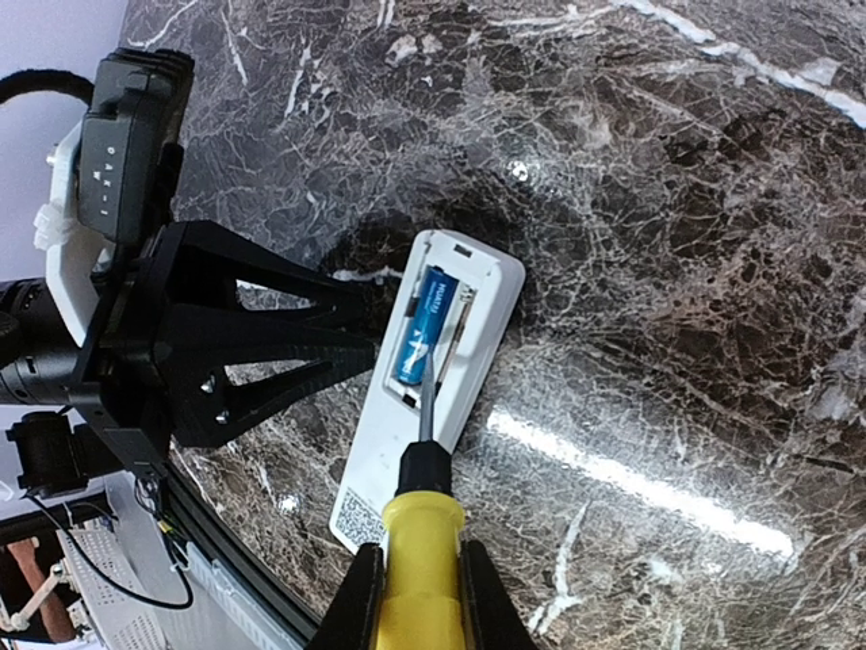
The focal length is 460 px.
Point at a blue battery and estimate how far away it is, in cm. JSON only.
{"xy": [437, 287], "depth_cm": 15.1}
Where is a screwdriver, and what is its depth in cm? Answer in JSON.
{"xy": [422, 616], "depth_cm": 6.5}
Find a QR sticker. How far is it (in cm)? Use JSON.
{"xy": [359, 522], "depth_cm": 19.0}
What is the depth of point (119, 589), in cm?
33.2
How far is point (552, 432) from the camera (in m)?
0.154
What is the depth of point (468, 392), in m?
0.159
